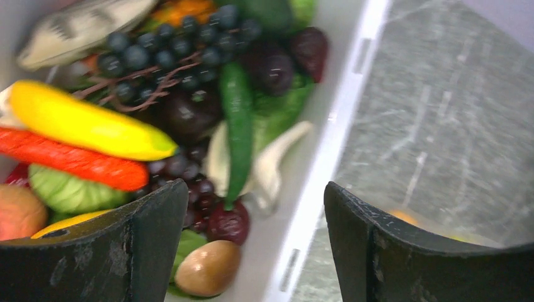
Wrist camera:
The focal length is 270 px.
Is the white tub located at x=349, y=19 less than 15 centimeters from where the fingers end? no
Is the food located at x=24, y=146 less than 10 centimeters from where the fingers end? no
